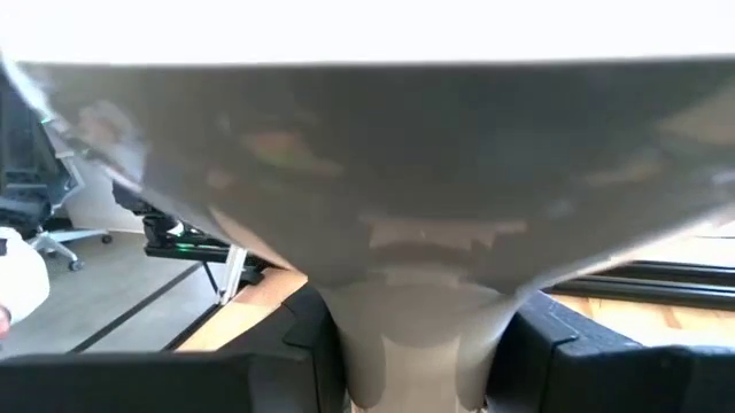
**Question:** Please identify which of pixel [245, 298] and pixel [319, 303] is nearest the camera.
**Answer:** pixel [319, 303]

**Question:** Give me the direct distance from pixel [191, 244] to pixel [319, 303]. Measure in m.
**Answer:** 0.720

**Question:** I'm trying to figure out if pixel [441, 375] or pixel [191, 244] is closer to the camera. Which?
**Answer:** pixel [441, 375]

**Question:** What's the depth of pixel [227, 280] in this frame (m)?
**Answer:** 0.559

